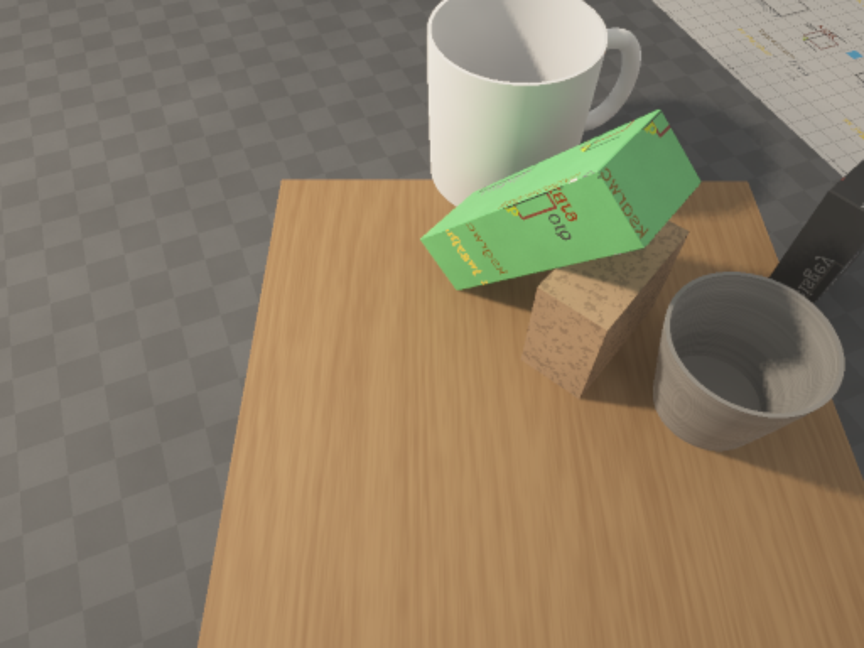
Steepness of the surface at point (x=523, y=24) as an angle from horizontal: 89 deg
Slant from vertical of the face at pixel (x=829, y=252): 0 deg
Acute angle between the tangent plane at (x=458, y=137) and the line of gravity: 2 deg
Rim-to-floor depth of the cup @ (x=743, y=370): 50 mm
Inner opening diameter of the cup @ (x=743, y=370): 65 mm
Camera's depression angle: 56 deg
